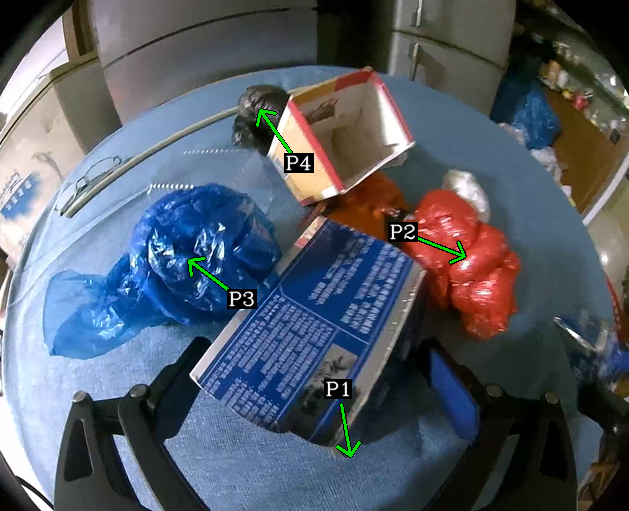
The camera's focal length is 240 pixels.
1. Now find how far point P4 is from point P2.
Roughly 21.3 centimetres.
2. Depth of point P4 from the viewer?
Roughly 19.3 centimetres.
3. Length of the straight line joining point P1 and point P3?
Roughly 11.9 centimetres.
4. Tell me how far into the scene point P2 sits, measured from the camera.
Roughly 9.8 centimetres.
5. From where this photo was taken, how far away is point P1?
Roughly 9.4 centimetres.
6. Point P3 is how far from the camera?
Roughly 8.7 centimetres.
